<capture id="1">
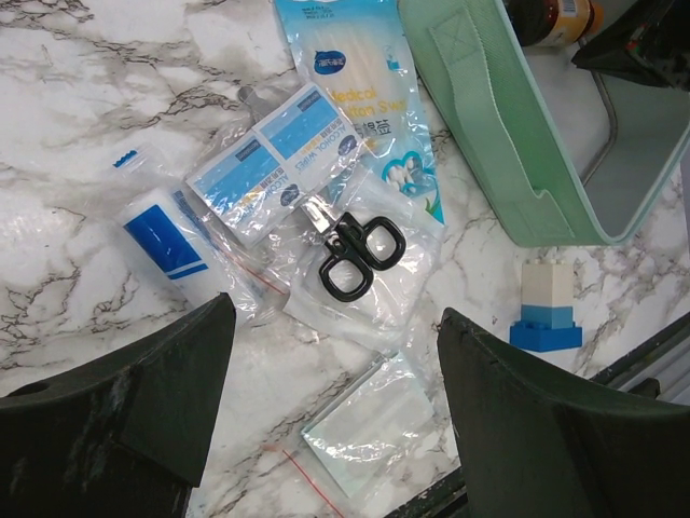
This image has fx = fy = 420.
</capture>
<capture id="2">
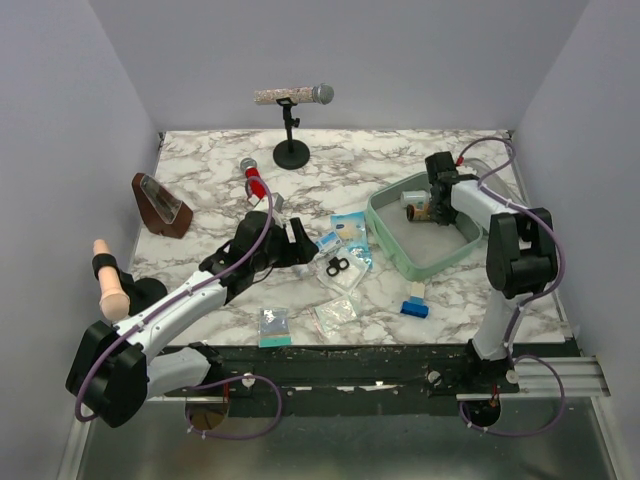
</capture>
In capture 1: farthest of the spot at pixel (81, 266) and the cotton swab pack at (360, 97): The cotton swab pack at (360, 97)
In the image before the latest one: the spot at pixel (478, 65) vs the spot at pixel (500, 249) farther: The spot at pixel (500, 249)
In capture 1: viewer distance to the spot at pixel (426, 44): 12 in
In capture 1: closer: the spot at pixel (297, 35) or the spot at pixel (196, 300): The spot at pixel (196, 300)
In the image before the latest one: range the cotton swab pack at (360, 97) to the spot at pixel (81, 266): 8 in
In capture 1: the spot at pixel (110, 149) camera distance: 9 in
